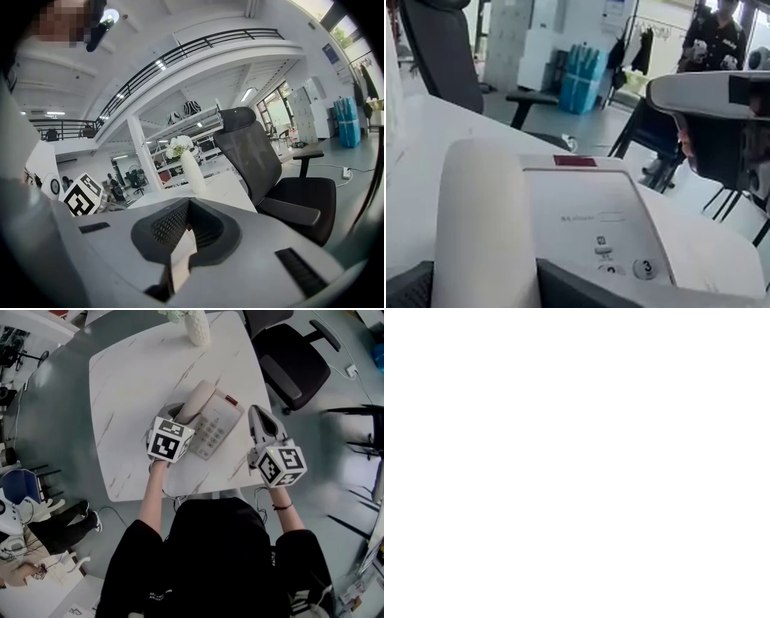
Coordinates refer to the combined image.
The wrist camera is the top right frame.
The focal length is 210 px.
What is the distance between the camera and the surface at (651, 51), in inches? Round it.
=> Around 113 inches.
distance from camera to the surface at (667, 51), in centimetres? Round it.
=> It's about 289 centimetres away.
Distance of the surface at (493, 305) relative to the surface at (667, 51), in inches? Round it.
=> Approximately 134 inches.
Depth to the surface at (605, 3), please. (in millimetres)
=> I'd say 2721 millimetres.
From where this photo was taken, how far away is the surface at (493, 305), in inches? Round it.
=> Depth: 3 inches.
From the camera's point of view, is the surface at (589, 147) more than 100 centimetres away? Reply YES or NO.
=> YES
